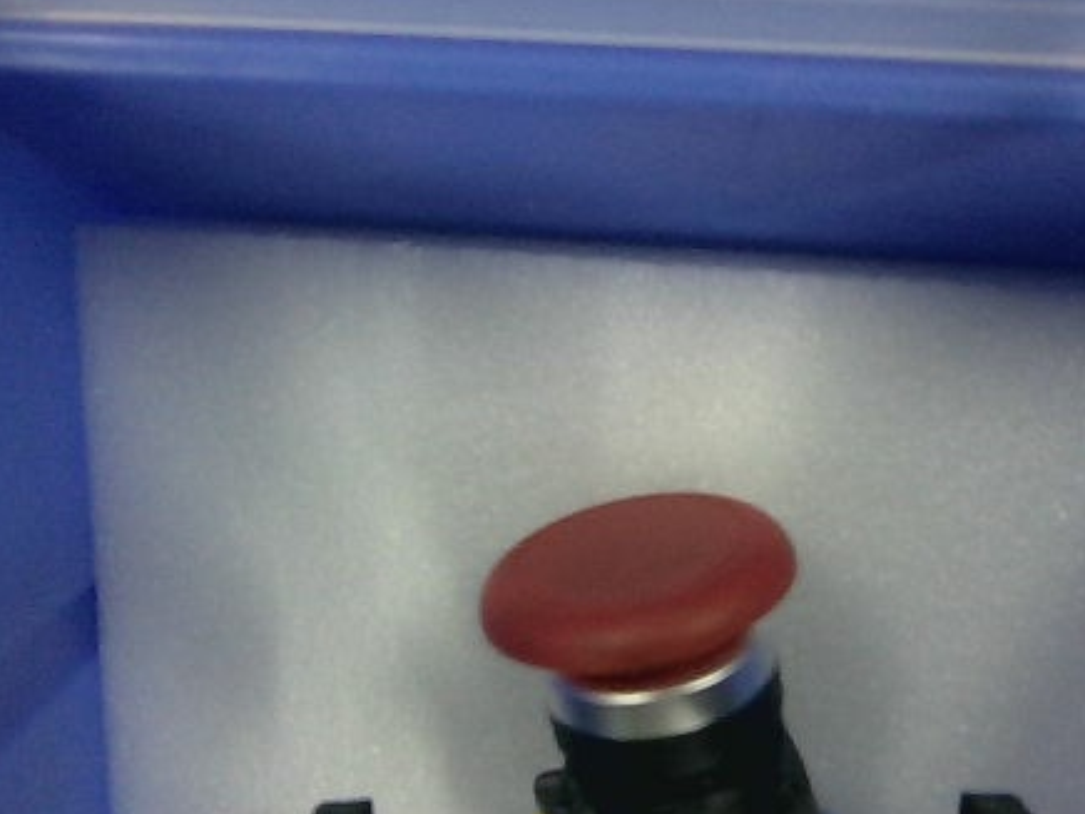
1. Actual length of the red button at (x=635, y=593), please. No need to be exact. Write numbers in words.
forty-two millimetres
